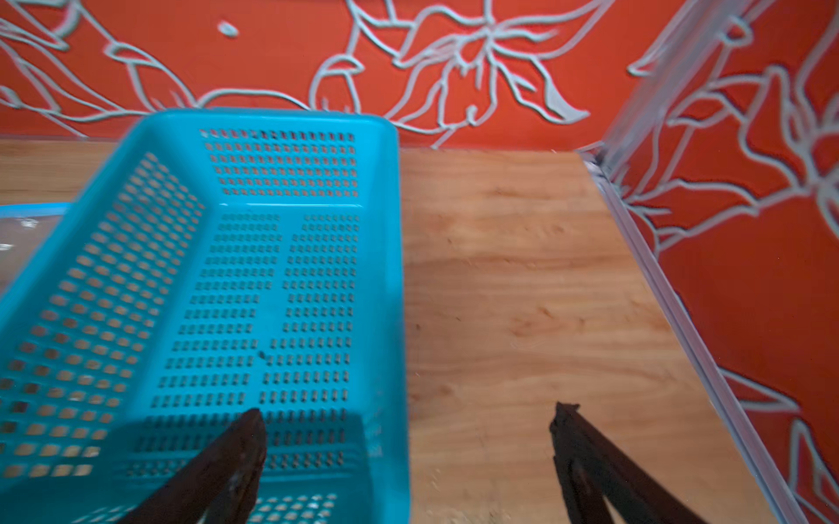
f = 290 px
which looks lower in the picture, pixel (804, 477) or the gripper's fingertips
pixel (804, 477)
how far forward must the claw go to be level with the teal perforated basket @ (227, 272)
22.4 cm
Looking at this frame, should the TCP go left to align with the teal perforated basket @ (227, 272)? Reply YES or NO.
YES
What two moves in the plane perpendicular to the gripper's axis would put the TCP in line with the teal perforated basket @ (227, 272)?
19.8 cm to the left; 7.8 cm down
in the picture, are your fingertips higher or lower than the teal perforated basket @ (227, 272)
lower
